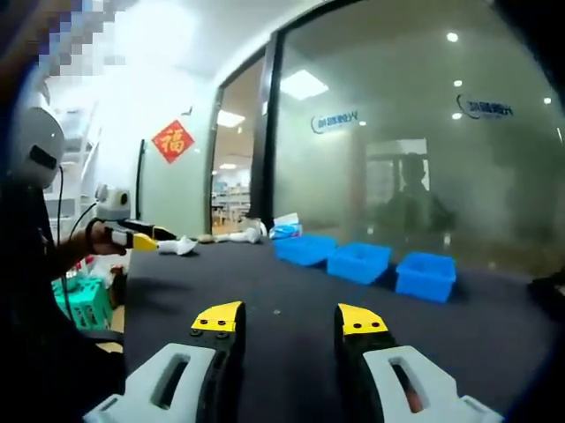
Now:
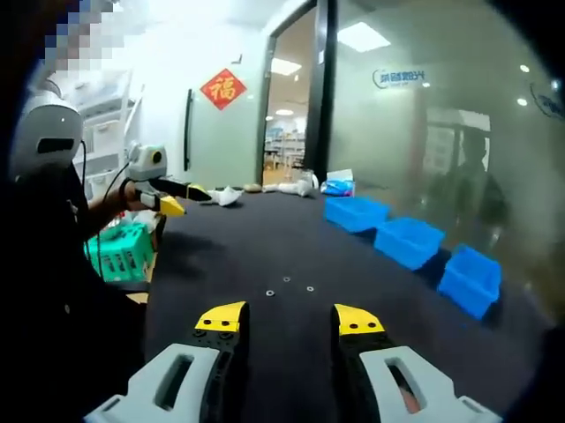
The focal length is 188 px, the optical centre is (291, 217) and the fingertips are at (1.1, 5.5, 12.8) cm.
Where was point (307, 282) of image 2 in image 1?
[272, 308]
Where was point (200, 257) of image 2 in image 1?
[170, 297]
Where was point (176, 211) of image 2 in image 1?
[149, 247]
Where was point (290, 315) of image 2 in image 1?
[261, 334]
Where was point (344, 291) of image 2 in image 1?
[308, 310]
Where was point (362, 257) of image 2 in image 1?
[318, 283]
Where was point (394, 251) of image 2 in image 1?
[347, 272]
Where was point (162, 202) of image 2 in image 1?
[136, 237]
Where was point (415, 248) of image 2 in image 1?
[366, 265]
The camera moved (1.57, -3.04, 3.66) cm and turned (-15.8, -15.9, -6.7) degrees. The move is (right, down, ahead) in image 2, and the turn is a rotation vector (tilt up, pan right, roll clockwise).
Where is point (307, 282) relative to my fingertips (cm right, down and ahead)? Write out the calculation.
Same point in image 1: (272, 308)
Lens distortion: too large to triangulate
Estimated depth ≈ 25.9 cm
Right of the camera ≈ 2.3 cm
Down from the camera ≈ 9.4 cm
From the fingertips = (right, down, depth) - fingertips = (2.3, 9.4, 25.9) - (1.1, 5.5, 12.8) = (1.2, 3.9, 13.1) cm
Would the fingertips close on that exact spot? no
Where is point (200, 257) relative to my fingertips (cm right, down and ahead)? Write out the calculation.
Same point in image 1: (170, 297)
Lens distortion: too large to triangulate
Estimated depth ≈ 28.5 cm
Right of the camera ≈ -15.3 cm
Down from the camera ≈ 6.8 cm
From the fingertips = (right, down, depth) - fingertips = (-15.3, 6.8, 28.5) - (1.1, 5.5, 12.8) = (-16.4, 1.3, 15.7) cm
Would the fingertips close on that exact spot? no
